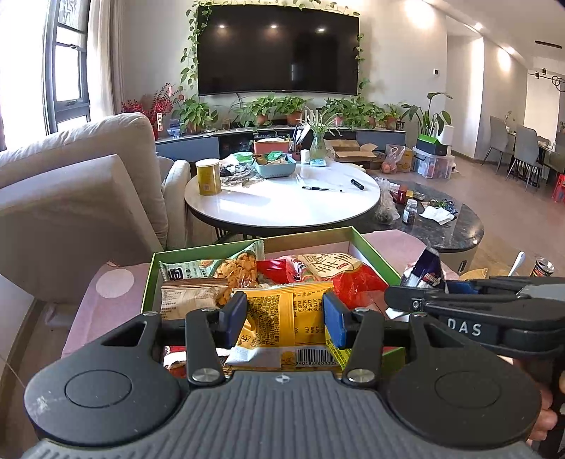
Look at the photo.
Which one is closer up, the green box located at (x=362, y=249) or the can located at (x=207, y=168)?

The closer one is the green box.

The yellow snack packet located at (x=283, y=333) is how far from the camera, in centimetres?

Estimated at 13.1 cm.

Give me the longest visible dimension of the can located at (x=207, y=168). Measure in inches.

I make the can located at (x=207, y=168) about 5.1 in.

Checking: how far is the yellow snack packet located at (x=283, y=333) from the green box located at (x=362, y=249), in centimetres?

It's about 24.3 cm.

